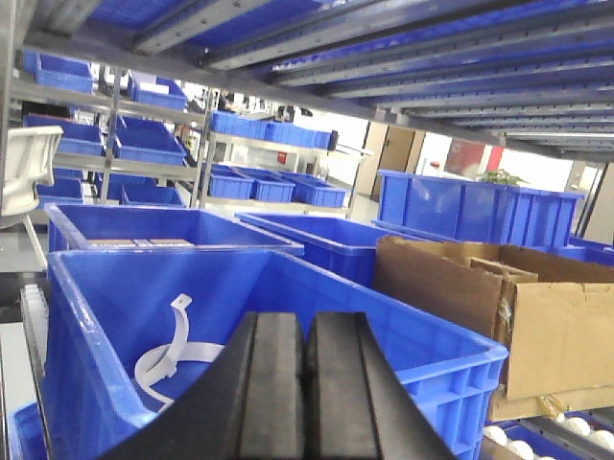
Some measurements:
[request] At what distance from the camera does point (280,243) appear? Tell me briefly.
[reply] Roughly 84.7 centimetres.
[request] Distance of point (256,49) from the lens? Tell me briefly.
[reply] Roughly 83.7 centimetres.
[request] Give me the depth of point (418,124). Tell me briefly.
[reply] Looks like 138.8 centimetres.
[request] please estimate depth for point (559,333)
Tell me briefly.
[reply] Approximately 67.1 centimetres.
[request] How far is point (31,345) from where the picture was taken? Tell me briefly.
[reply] It's about 71.9 centimetres away.
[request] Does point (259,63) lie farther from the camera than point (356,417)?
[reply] Yes
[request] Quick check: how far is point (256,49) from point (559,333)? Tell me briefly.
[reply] About 65.4 centimetres apart.
